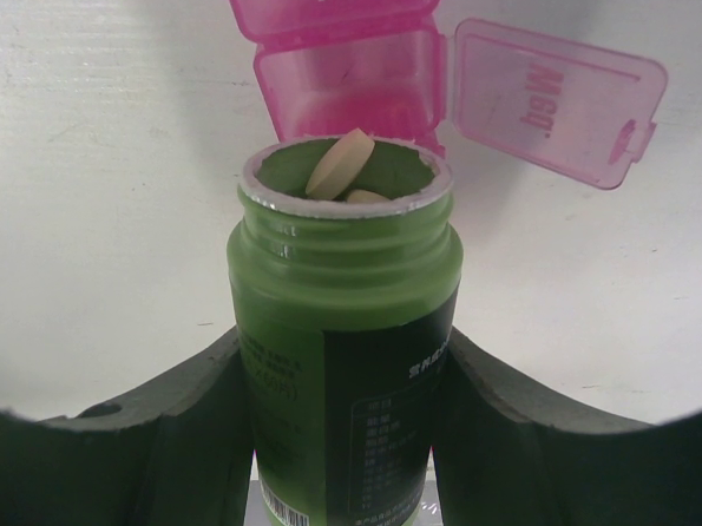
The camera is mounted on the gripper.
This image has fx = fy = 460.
**Say whether the spot at (636, 136) is located less than 20 cm from the camera that shot this. Reply YES or NO.**
YES

**Depth reading at the spot at (474, 380)?**
~9 cm

**The spot at (474, 380) to the spot at (223, 519), how far?**
~6 cm

**depth of the spot at (223, 519)**
~9 cm

**Find the distance between the spot at (523, 308) and the camera.**
~22 cm

